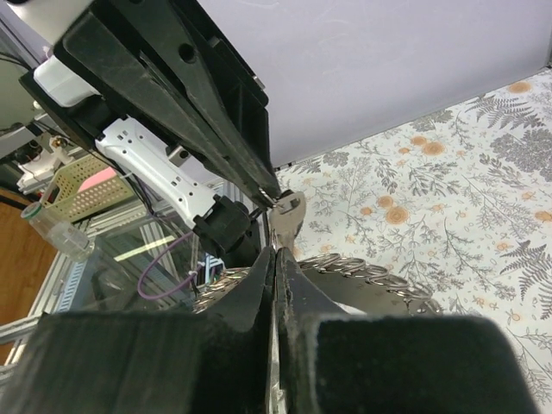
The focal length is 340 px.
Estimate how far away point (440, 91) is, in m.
0.781
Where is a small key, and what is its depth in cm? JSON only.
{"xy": [288, 213], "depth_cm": 16.8}
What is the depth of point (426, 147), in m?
0.673
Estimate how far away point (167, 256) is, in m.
0.739
